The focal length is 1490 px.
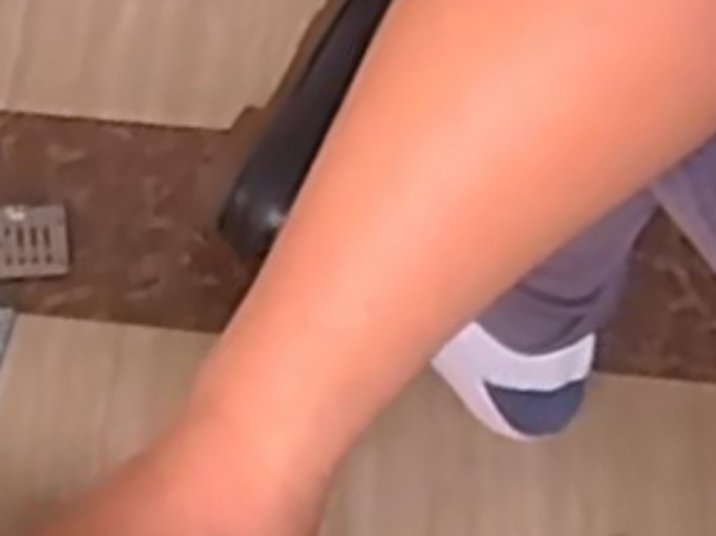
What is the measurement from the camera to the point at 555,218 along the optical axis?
40.8cm

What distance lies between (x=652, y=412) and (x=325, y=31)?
287 millimetres

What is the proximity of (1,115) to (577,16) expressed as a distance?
633 millimetres

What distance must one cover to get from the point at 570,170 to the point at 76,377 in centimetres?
50.8

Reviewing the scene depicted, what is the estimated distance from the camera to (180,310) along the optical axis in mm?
894

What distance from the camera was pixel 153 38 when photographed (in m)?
1.008

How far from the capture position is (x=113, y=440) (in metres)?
0.838

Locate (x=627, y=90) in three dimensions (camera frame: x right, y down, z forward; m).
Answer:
(0.066, -0.044, 0.394)

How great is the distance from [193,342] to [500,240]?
496 mm

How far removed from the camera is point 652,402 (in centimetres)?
89.2

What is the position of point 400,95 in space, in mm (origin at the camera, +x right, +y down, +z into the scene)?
(10, -45, 403)

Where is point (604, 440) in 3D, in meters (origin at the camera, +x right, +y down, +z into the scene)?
(0.135, 0.097, 0.872)

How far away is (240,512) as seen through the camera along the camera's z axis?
411 mm

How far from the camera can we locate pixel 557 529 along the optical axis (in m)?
0.841

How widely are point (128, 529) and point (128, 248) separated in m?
0.509

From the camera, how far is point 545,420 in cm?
83.7

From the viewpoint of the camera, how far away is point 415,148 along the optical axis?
1.317ft
